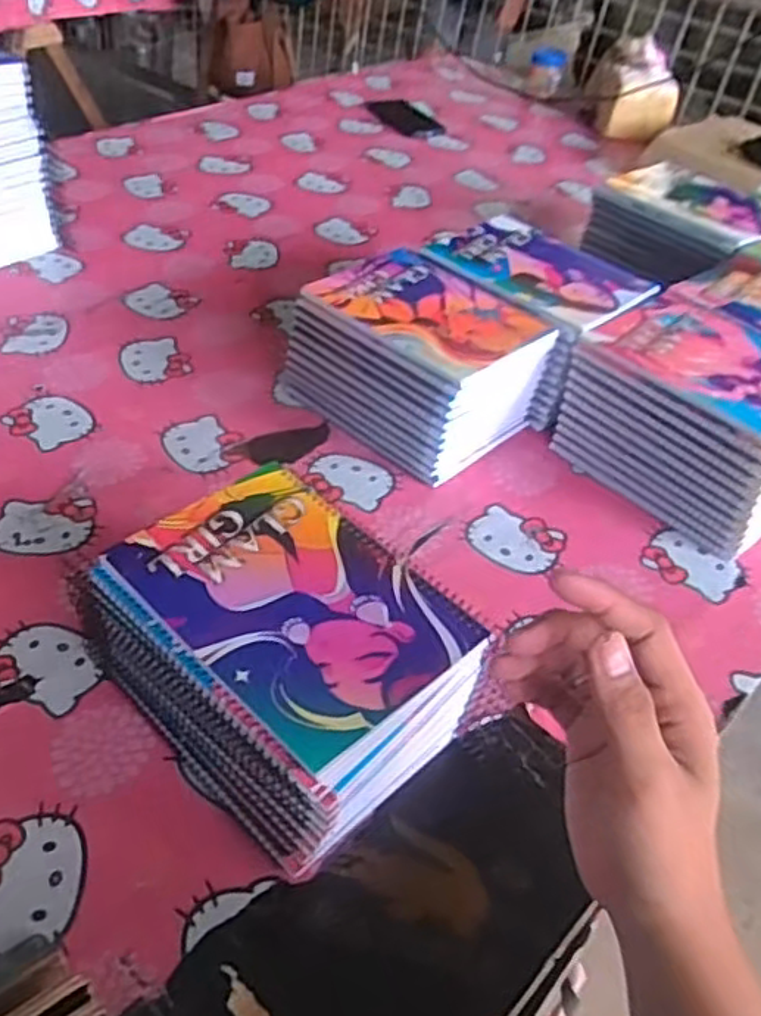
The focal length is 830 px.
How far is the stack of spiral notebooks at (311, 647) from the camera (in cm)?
53.6
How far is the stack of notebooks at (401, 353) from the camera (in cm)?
80.6
